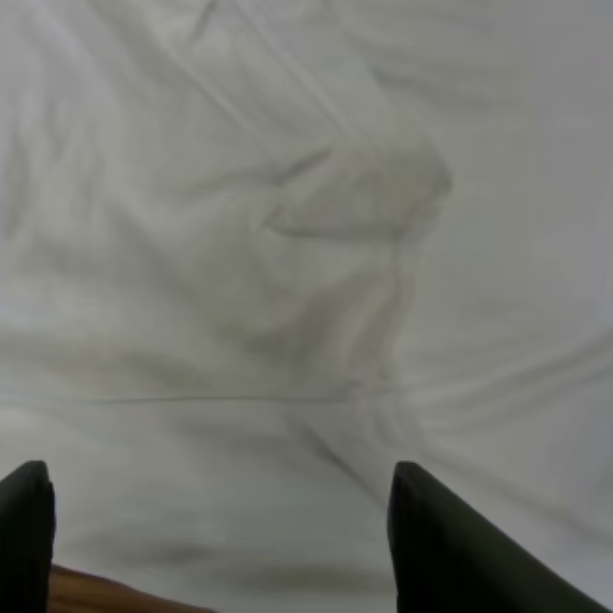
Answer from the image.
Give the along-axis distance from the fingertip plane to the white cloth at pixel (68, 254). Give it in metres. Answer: Roughly 0.104 m ahead of the tips.
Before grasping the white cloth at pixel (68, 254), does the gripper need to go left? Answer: yep
